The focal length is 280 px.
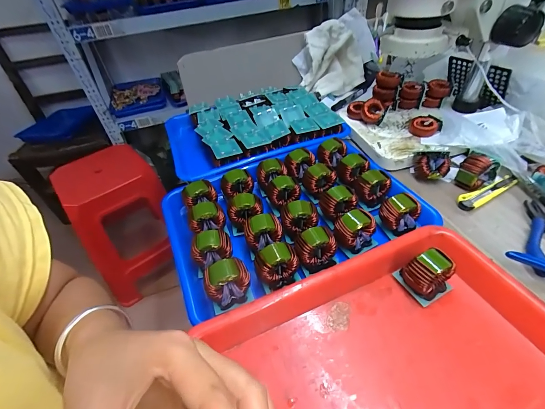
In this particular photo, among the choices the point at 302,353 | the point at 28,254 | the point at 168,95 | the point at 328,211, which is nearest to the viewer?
the point at 28,254

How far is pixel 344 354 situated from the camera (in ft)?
0.925

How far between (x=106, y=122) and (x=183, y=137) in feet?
3.025

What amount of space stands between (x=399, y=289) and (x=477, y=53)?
1.445 feet

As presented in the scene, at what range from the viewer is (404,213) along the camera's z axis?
35.6 centimetres

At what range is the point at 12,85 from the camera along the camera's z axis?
1508 mm

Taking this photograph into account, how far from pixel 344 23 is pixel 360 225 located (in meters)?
0.572

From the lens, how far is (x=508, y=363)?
0.268 metres

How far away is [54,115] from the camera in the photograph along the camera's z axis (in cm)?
163.8

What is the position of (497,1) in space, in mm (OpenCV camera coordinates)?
(324, -293, 410)

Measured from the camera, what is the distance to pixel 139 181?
0.986 m

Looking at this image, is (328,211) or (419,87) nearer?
(328,211)

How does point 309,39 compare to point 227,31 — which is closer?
point 309,39

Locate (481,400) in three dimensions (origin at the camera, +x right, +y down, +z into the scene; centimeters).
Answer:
(18.3, 17.1, 24.9)

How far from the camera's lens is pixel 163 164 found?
63.66 inches

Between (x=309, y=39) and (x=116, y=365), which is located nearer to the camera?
(x=116, y=365)

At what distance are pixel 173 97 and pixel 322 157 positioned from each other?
1138mm

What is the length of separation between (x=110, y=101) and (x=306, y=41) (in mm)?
1149

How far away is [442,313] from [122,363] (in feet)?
1.001

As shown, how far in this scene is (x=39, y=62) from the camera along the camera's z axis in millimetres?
1449

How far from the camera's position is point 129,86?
63.44 inches

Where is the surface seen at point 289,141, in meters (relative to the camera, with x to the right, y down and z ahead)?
(0.033, -0.118, 0.533)

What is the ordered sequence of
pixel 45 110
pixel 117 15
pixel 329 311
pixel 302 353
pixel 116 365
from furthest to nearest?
1. pixel 45 110
2. pixel 117 15
3. pixel 329 311
4. pixel 302 353
5. pixel 116 365
